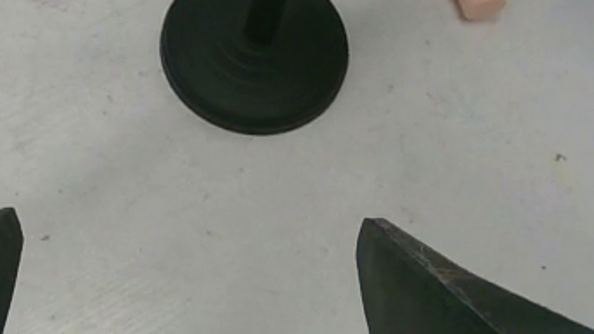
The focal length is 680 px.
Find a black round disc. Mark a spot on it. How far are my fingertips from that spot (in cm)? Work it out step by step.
Where the fingertips would meet: at (184, 229), depth ≈ 14.9 cm
Black round disc: at (248, 87), depth ≈ 37.8 cm
Ahead = object depth − fingertip depth = 37.8 − 14.9 = 22.9 cm
Right of the fingertips ≈ 2.8 cm
Down from the fingertips ≈ -5.3 cm
Straight-line distance = √(ahead² + right² + down²) = √(22.9² + 2.8² + (-5.3)²) = 23.7 cm
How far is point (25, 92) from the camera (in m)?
0.378
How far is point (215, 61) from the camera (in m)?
0.381
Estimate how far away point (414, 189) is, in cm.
37.7
